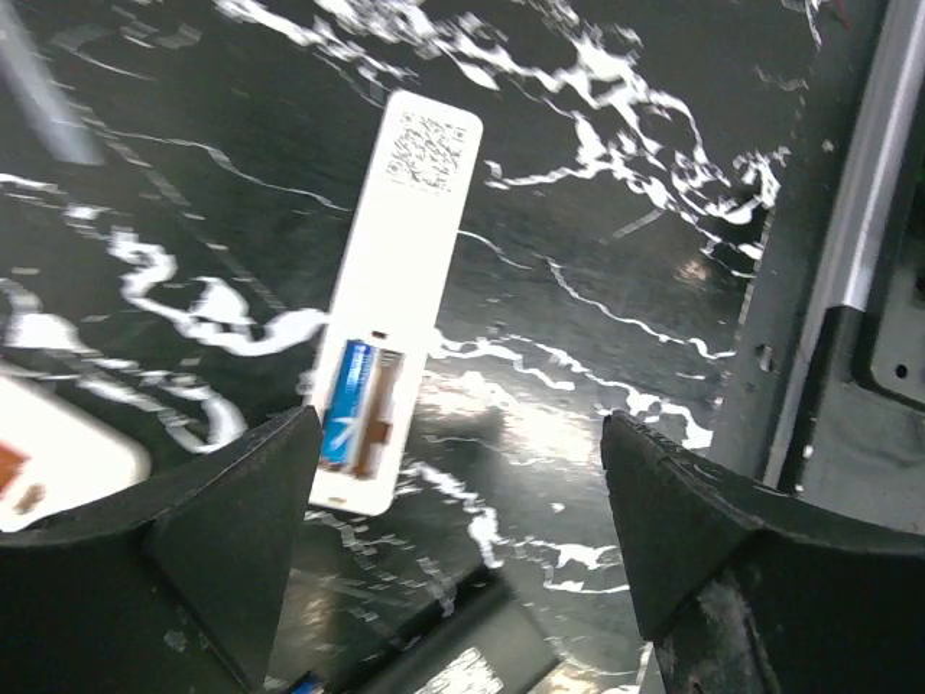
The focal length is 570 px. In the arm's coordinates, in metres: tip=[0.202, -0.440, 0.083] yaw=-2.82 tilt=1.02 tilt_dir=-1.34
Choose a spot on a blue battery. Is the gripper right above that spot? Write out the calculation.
Blue battery: at (341, 420)
Where the gripper would land: (433, 428)
Gap right in the image ≈ -0.034 m
Gap up in the image ≈ 0.002 m
Image right, in the arm's axes = (cos(yaw), sin(yaw)) = (cos(-2.82), sin(-2.82)) = (-0.949, -0.316)
Image up, in the arm's axes = (-sin(yaw), cos(yaw)) = (0.316, -0.949)
Move = gap right · image right + gap up · image up = -0.034 · (-0.949, -0.316) + 0.002 · (0.316, -0.949) = (0.033, 0.009) m
Goal = tip + move = (0.202, -0.440) + (0.033, 0.009) = (0.235, -0.431) m
Distance to move = √(0.033² + 0.009²) = 0.034 m
Lined up (within 0.02 m)? 0.034 ≥ 0.02, so no
